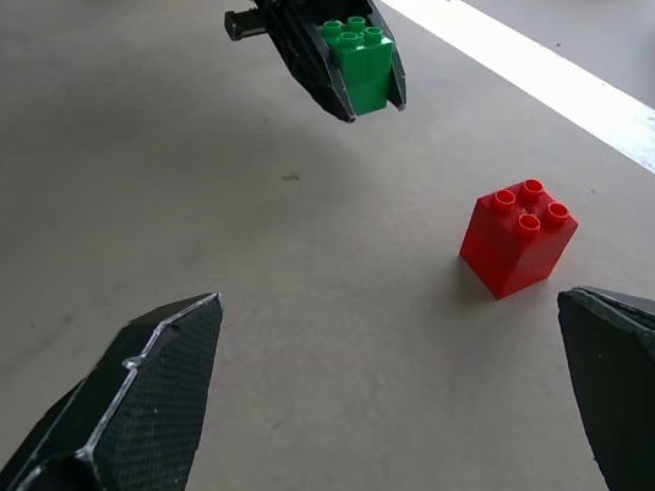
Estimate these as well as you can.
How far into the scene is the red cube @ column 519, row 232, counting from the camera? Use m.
Roughly 0.191 m
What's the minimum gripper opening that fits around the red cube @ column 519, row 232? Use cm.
Roughly 4.7 cm
